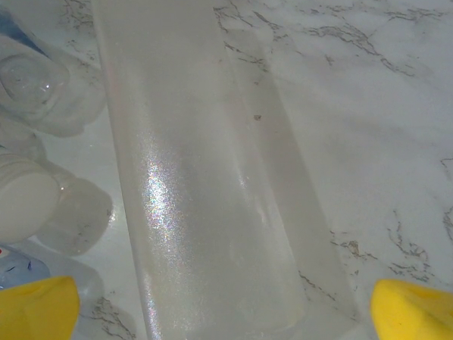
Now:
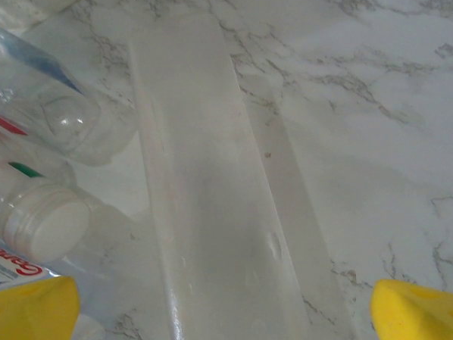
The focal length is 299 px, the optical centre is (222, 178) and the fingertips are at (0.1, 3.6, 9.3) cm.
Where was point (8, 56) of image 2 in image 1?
out of view
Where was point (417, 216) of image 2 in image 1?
[426, 178]
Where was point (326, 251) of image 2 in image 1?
[324, 221]
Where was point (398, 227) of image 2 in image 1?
[405, 192]
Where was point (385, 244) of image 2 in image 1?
[390, 211]
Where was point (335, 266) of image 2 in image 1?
[335, 236]
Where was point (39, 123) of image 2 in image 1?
out of view
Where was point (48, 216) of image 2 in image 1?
[3, 188]
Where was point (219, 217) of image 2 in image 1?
[202, 186]
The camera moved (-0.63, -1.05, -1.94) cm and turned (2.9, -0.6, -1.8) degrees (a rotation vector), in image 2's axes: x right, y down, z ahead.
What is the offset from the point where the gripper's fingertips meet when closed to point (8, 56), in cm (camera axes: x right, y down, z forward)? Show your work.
Same point in image 1: out of view, so can't triangulate
Depth by eye ≈ 17.9 cm
Right of the camera ≈ -13.0 cm
Down from the camera ≈ -7.4 cm
From the fingertips = (right, down, depth) - fingertips = (-13.0, -7.4, 17.9) - (0.1, 3.6, 9.3) = (-13.1, -11.0, 8.6) cm
Between the fingers? no
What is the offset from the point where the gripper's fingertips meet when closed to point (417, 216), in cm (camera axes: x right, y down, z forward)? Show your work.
Same point in image 1: (426, 178)
Lens distortion: small
With the camera's turn undone = (426, 178) rotated by (-2.9, 0.6, 1.8) degrees = (431, 200)
Parallax in y = 200 - 216 = -16 px
Pixels from centre = 200 - 178 = 22 px
Depth = (focal length * move down - pixels from centre * move ahead) / parallax = (299 * (-1.05) - 22 * (-1.94)) / (-16) = (-313.95 - (-42.68)) / (-16) = -271.27 / (-16) = 17.0 cm
Right of the camera ≈ 11.3 cm
Down from the camera ≈ 2.1 cm
From the fingertips = (right, down, depth) - fingertips = (11.3, 2.1, 17.0) - (0.1, 3.6, 9.3) = (11.2, -1.5, 7.7) cm
Between the fingers? no
